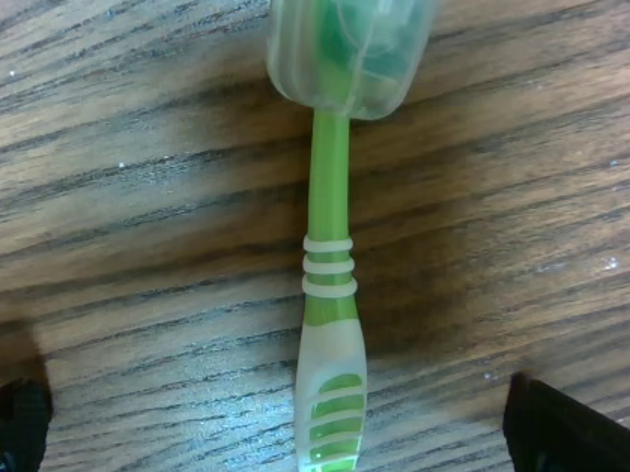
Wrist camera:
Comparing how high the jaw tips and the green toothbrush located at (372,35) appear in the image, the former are lower.
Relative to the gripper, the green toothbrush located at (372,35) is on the right.
